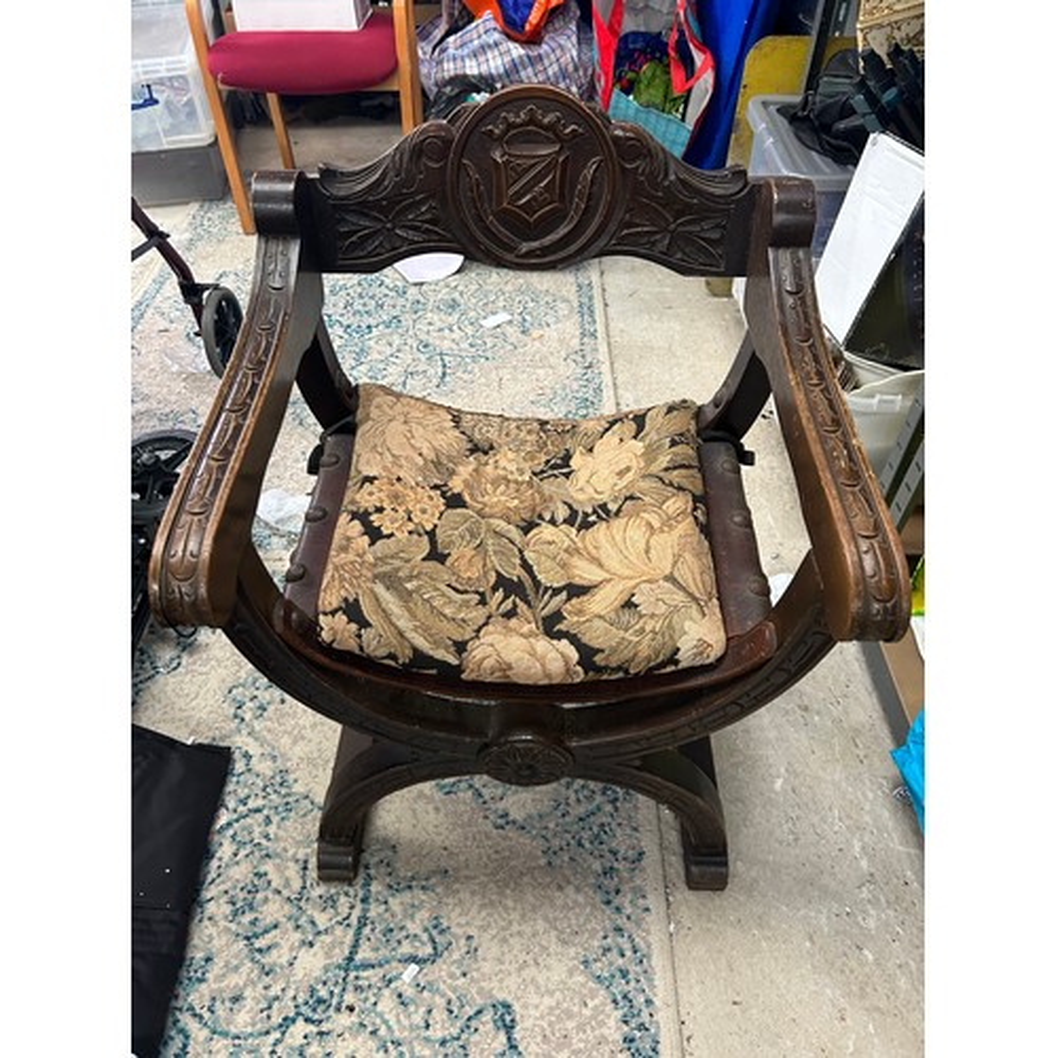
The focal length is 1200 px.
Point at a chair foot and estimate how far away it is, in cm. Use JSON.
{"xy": [703, 866], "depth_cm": 150.2}
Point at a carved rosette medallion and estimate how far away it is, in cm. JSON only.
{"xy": [534, 180], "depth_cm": 129.2}
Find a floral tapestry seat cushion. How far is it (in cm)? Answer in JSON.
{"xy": [521, 542], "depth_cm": 137.6}
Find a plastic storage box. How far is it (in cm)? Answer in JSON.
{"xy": [796, 161], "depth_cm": 210.6}
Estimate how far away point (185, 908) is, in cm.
147.6
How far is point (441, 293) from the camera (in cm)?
252.0
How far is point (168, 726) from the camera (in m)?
1.677
